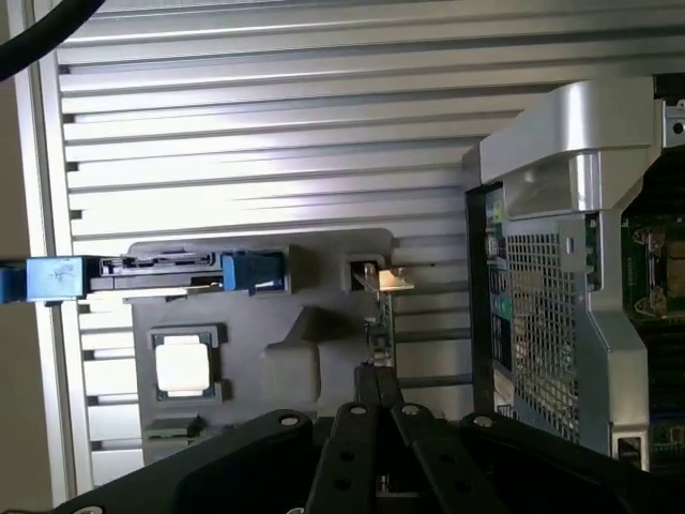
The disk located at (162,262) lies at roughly 197 mm from the camera.
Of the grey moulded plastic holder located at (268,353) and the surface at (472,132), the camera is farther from the surface at (472,132).
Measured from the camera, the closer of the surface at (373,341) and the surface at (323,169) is the surface at (373,341).
